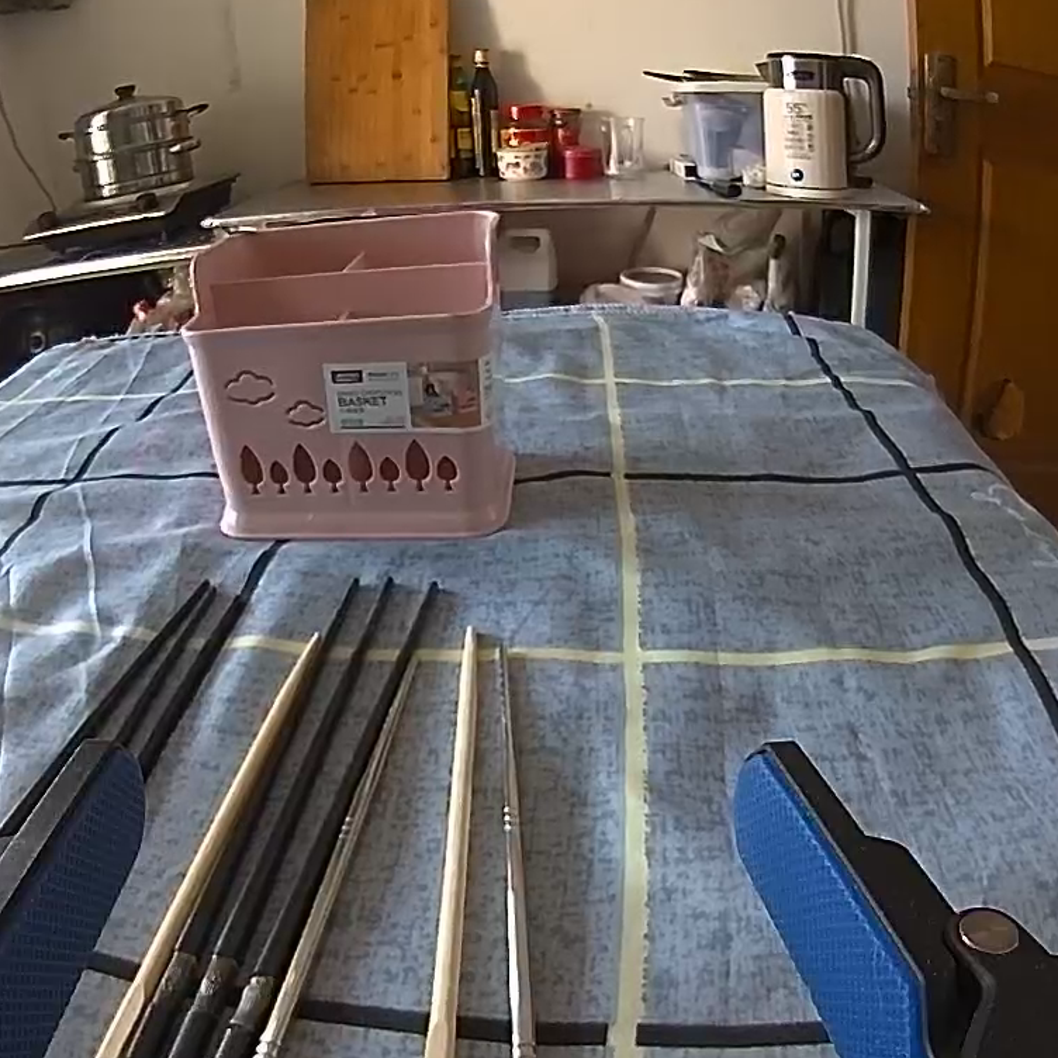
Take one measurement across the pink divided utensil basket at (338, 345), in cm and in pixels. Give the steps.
Actual span ≈ 14.2 cm
Opposite edges: (198, 390), (494, 371)
Span in pixels = √((494 - 198)² + (390 - 371)²) = 297 px
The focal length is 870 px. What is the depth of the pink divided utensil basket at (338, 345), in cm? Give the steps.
Distance = focal length · actual span / span in pixels = 870 · 14.2 / 297 = 41.6 cm
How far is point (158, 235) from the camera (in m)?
1.437
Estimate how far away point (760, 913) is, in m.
0.210
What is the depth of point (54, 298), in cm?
161.8
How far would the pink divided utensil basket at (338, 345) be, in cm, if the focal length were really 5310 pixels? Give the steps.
Distance = focal length · actual span / span in pixels = 5310 · 14.2 / 297 = 253.9 cm
